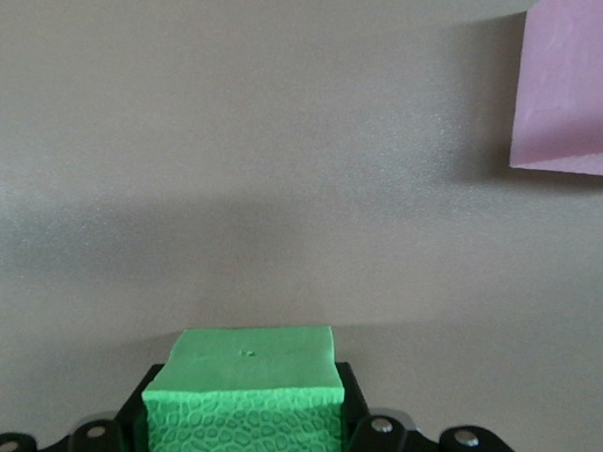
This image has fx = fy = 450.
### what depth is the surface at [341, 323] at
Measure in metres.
It's about 0.186 m away.

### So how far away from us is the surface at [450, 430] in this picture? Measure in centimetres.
Estimated at 11.3 cm.

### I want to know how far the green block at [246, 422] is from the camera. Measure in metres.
That's 0.125 m.

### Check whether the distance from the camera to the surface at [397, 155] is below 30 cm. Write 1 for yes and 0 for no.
1

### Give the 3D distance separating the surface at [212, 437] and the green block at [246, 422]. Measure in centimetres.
Around 1.0 cm.

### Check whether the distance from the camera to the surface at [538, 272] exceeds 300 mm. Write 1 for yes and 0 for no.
0

